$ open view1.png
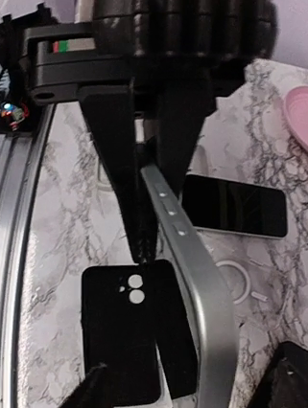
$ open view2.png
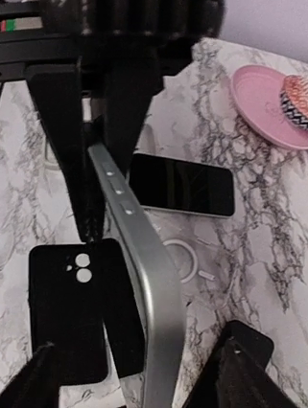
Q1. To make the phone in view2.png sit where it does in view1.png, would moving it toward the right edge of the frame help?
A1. Yes.

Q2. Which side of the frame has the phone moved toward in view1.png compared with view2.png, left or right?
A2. Right.

